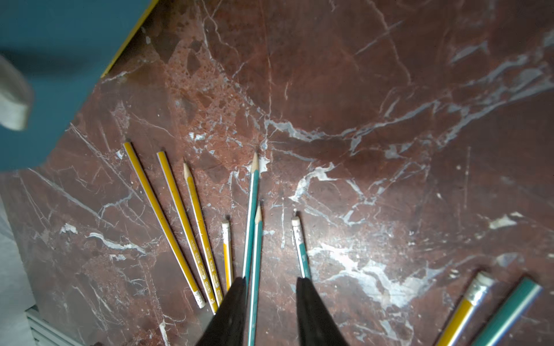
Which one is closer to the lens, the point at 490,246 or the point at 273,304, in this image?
point at 490,246
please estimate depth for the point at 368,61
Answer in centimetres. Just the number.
12.2
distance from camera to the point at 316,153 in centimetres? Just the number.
14.4
